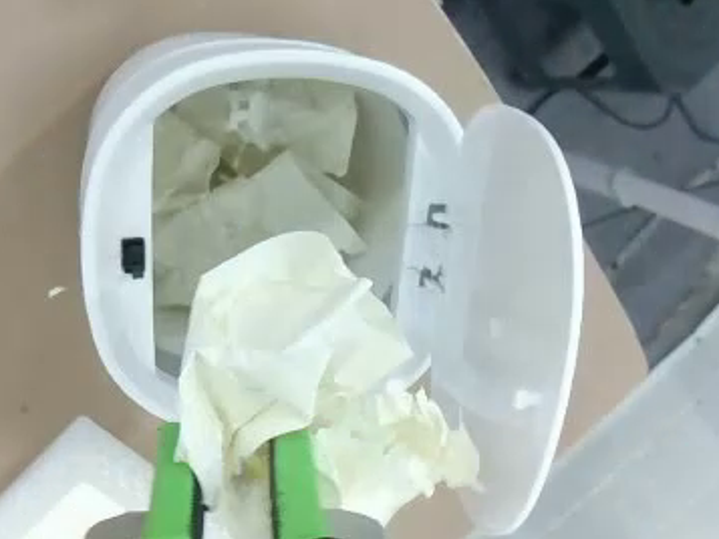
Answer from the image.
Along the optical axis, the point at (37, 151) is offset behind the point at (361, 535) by 8.0 inches.
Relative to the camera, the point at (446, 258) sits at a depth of 9.9 inches.
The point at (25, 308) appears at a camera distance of 13.5 inches.
